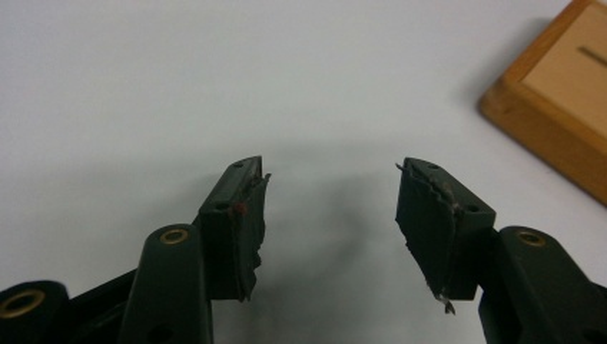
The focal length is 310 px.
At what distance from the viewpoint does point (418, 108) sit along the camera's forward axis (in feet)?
0.523

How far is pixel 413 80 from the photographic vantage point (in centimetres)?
16.9

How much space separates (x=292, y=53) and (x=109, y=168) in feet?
0.347

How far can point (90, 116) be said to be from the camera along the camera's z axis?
0.136 m

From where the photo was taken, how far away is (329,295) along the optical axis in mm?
110

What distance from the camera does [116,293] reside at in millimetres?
62

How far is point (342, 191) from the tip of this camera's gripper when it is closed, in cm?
2.1

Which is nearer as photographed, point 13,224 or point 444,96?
point 13,224

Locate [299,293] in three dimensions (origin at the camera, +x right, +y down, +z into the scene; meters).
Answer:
(-0.001, 0.042, 0.109)

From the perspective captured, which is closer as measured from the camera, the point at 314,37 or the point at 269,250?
the point at 269,250

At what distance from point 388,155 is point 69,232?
0.131 metres

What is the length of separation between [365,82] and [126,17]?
135mm

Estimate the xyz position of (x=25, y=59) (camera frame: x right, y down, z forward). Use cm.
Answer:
(-13.3, -5.4, 14.7)

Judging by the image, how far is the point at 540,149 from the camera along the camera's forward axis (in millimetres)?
146

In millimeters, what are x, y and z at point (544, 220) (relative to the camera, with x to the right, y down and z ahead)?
(106, 21, 135)

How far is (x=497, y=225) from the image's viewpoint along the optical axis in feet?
0.427

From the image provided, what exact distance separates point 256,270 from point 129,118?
88 mm

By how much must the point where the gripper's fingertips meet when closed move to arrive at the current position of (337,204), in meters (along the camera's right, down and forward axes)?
(0.004, 0.011, 0.016)

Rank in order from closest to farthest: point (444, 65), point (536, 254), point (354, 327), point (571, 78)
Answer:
point (536, 254) < point (354, 327) < point (571, 78) < point (444, 65)

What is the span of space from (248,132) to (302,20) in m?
0.088

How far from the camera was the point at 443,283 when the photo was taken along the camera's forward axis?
0.074 meters

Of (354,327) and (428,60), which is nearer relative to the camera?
(354,327)

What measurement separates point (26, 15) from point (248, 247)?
184 millimetres

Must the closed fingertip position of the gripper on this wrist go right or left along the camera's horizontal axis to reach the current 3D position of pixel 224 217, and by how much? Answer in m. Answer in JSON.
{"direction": "left", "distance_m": 0.028}

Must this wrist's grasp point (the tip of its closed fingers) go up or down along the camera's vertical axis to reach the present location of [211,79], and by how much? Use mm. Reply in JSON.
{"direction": "up", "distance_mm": 48}

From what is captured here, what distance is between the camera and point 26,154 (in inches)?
4.86

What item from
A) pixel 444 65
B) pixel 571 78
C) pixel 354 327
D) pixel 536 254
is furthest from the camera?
pixel 444 65
